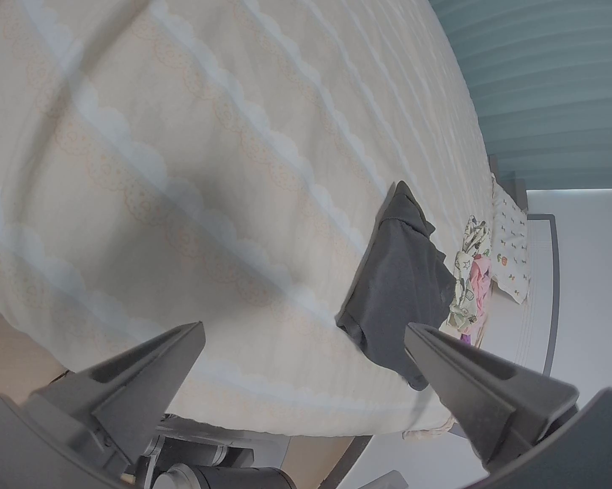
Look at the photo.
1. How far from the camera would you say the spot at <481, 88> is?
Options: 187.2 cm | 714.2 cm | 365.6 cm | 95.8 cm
95.8 cm
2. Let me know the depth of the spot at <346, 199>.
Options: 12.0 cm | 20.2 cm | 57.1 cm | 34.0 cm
20.2 cm
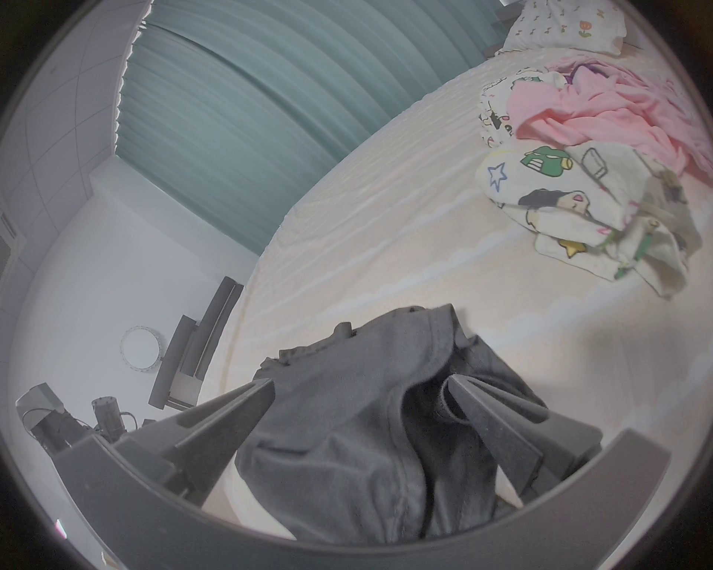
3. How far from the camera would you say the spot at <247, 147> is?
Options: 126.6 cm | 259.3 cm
126.6 cm
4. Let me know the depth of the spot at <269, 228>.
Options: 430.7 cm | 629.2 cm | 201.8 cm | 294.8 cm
201.8 cm
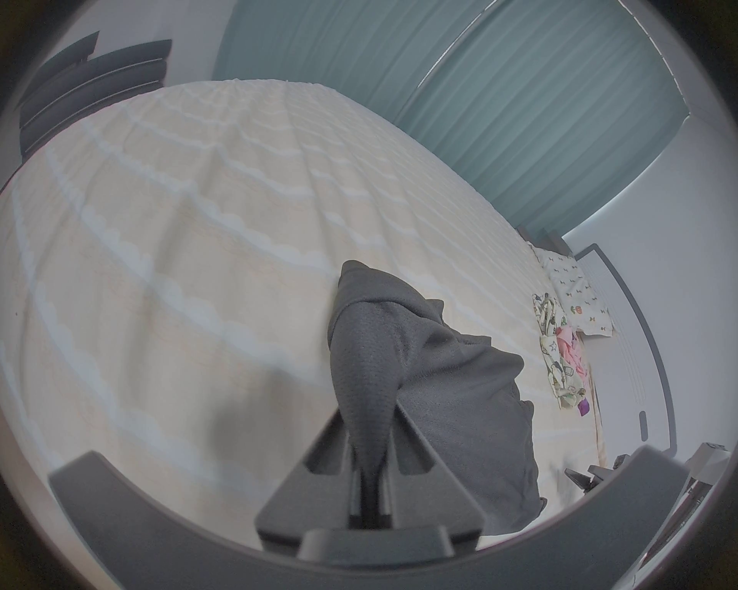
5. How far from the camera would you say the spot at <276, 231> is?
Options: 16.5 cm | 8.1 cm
16.5 cm
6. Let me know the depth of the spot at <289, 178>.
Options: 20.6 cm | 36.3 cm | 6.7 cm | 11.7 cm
20.6 cm
